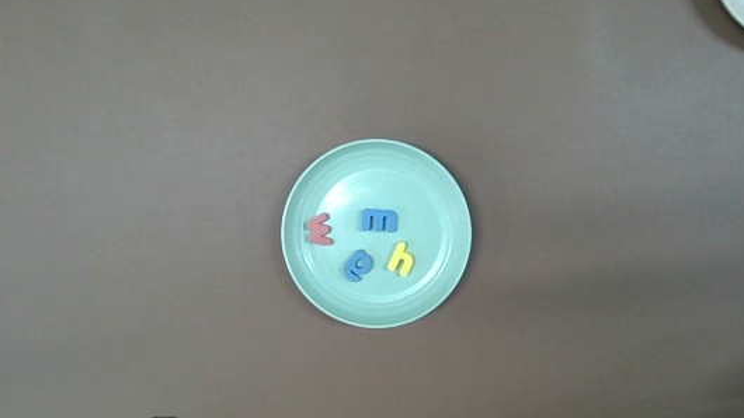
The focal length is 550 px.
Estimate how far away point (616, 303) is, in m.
0.597
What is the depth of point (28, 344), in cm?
62.8
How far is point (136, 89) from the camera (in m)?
0.591
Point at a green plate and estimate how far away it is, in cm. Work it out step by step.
Pixel: (441, 282)
Edges: (280, 233), (472, 233)
Apparent size = 472 - 280 = 192 px
Actual size: about 20.3 cm
Depth = focal length * actual size / apparent size = 550 * 20.3 / 192 = 58.2 cm
